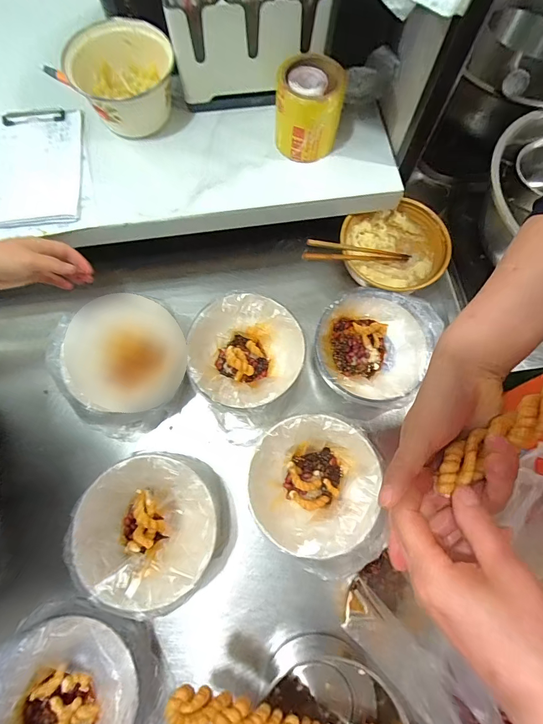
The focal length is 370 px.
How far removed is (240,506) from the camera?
0.553 m

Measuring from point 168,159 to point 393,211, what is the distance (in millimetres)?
391

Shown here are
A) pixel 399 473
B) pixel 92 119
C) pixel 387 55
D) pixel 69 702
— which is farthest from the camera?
pixel 92 119

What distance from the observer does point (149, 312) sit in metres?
0.591

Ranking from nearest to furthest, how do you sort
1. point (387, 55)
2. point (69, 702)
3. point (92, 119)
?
1. point (69, 702)
2. point (387, 55)
3. point (92, 119)

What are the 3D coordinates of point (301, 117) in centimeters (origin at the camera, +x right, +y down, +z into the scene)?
(4.3, -34.9, 52.9)

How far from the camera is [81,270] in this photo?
21.50 inches

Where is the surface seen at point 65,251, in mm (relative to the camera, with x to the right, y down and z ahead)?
(-294, -157, 527)

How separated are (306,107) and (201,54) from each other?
184 mm

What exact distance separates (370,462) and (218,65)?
623mm

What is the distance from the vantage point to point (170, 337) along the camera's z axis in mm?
597

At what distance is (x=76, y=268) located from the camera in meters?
0.524

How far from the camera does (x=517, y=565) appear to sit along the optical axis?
0.775ft

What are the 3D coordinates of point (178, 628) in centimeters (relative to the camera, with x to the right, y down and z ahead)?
(-12.7, 36.4, 50.6)

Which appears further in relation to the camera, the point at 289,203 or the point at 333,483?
the point at 289,203

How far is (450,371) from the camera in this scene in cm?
29.8

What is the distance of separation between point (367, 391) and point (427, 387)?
0.243 metres

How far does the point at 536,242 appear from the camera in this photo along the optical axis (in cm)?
30.9

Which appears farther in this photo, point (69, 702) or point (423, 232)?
point (423, 232)

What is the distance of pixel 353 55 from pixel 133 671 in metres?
0.894

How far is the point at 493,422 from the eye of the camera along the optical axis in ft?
0.972

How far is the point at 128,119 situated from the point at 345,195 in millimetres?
354

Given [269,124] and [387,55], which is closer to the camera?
[387,55]
